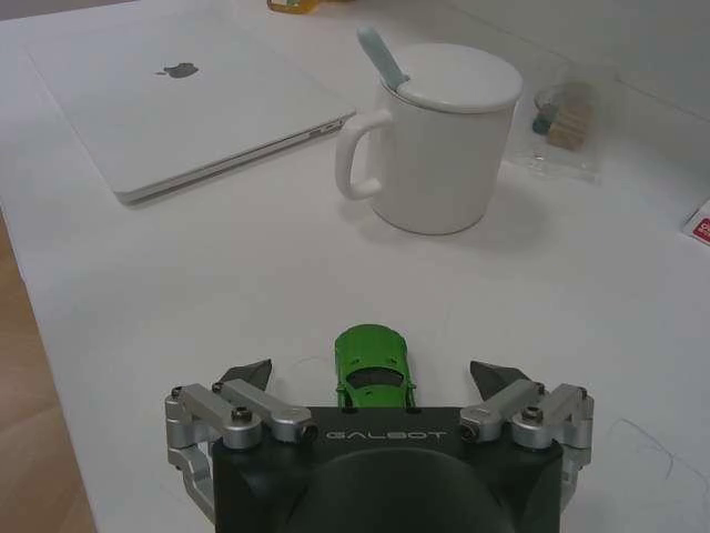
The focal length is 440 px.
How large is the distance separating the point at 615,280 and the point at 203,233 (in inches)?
10.74

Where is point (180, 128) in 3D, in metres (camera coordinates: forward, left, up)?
(0.355, 0.139, 0.116)

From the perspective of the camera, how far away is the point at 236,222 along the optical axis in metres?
0.301

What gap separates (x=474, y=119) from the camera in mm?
238

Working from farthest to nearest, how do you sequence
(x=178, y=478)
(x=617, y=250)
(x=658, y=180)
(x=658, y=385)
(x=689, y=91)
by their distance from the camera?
1. (x=689, y=91)
2. (x=658, y=180)
3. (x=617, y=250)
4. (x=658, y=385)
5. (x=178, y=478)

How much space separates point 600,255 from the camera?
0.963 feet

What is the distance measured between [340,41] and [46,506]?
1.009 metres

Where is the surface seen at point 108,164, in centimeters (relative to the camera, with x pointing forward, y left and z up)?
(32.1, 18.0, 7.7)

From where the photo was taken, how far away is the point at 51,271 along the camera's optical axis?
0.265 metres

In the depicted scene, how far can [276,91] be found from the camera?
40.1cm

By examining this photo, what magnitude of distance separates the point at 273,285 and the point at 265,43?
36.8 centimetres

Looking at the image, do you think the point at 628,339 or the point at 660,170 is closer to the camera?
the point at 628,339

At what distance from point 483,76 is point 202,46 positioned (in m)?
0.337

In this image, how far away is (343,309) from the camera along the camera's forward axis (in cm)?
25.6

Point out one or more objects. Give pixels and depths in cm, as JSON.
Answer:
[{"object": "tiny green toy car", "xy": [374, 368], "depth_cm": 21.1}, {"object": "white lidded mug", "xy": [438, 138], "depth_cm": 24.6}, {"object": "silver laptop", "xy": [190, 100], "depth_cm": 38.5}, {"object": "white table", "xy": [168, 312], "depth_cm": 24.9}]

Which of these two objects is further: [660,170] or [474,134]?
[660,170]

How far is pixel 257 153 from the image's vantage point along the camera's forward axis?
1.139ft

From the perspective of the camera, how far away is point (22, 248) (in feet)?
0.907
